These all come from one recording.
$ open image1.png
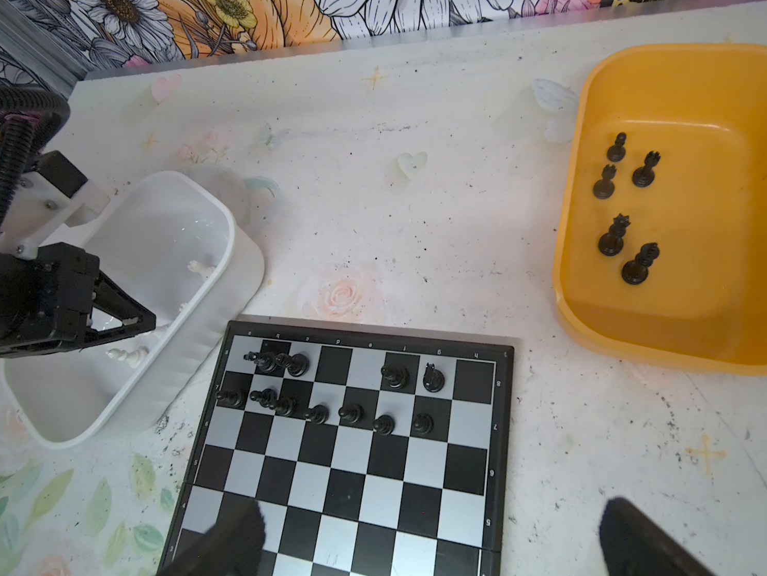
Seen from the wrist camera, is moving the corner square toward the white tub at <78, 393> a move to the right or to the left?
Left

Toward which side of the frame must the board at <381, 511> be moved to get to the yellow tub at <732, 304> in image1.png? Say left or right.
Right

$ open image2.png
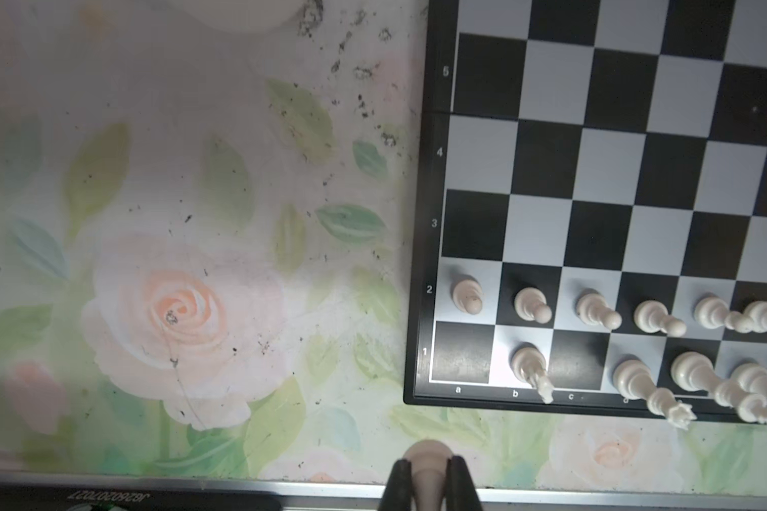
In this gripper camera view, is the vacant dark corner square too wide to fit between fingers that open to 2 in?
No

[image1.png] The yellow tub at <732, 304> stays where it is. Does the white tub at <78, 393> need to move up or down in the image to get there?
Up

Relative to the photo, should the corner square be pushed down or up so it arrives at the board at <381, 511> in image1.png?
Down

